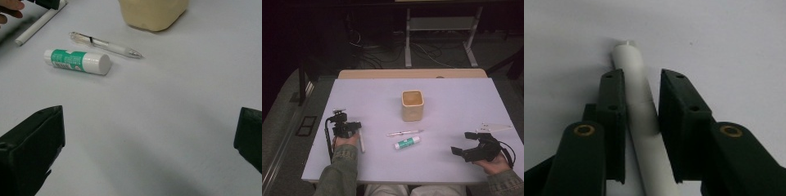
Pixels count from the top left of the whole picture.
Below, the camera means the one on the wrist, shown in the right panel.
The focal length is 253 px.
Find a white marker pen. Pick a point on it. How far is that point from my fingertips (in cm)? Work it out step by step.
Where the fingertips would meet: pixel (641, 92), depth ≈ 11.4 cm
White marker pen: pixel (635, 72), depth ≈ 9.9 cm
Forward = object depth - fingertip depth = 9.9 - 11.4 = -1.5 cm
Right of the fingertips ≈ -0.3 cm
Down from the fingertips ≈ -0.9 cm
Distance = √(forward² + right² + down²) = √((-1.5)² + (-0.3)² + (-0.9)²) = 1.8 cm
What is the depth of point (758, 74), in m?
0.158
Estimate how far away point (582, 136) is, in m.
0.066
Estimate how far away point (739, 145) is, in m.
0.064
